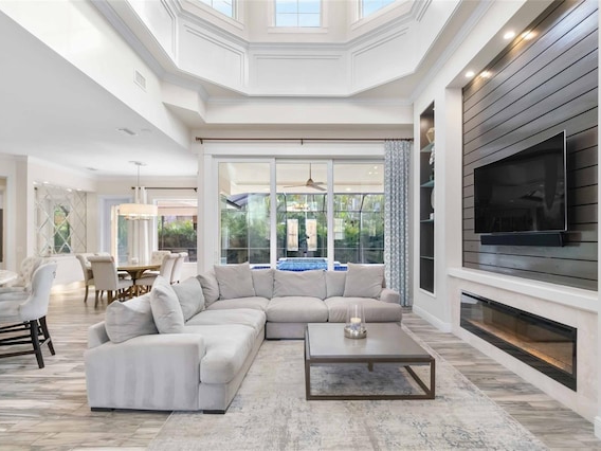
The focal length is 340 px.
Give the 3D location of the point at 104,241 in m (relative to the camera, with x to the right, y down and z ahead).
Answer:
(-5.18, 0.43, 9.25)

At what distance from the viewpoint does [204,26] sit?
459cm

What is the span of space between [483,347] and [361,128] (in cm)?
375

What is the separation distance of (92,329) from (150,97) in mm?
3029

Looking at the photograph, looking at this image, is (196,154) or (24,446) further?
(196,154)

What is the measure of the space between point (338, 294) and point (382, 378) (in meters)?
1.80

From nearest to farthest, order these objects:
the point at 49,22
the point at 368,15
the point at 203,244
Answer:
1. the point at 49,22
2. the point at 368,15
3. the point at 203,244

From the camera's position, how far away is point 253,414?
2.31 meters

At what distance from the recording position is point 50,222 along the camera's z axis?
811 centimetres

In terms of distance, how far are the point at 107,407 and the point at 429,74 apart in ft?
16.3

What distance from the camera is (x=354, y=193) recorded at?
5.99 m

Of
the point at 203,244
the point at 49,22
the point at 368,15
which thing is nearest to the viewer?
the point at 49,22

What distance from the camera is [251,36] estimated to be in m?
5.15

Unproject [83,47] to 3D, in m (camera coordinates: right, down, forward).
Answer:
(-1.86, -1.53, 3.00)

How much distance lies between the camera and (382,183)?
5981 millimetres

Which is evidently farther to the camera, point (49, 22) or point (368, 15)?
point (368, 15)

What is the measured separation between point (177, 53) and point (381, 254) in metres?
4.32

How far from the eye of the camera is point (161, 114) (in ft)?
15.4

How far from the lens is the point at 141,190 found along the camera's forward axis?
8623 mm

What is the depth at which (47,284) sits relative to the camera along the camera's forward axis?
3.49m

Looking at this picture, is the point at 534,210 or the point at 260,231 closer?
the point at 534,210

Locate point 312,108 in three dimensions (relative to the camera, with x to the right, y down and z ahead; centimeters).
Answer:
(19, -183, 538)

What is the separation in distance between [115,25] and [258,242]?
11.8ft
